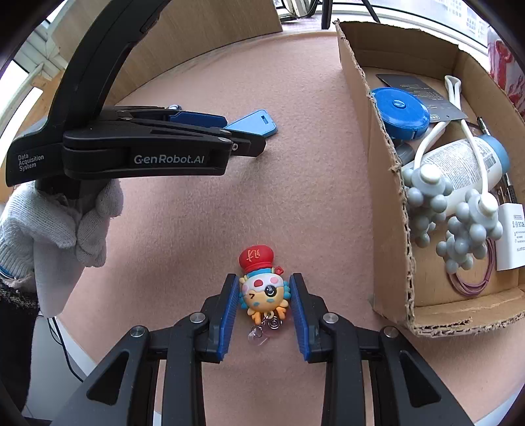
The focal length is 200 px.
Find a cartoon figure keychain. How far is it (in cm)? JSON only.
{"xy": [265, 293], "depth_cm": 10.7}
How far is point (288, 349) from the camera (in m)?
0.12
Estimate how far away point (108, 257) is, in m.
0.20
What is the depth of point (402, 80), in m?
0.12
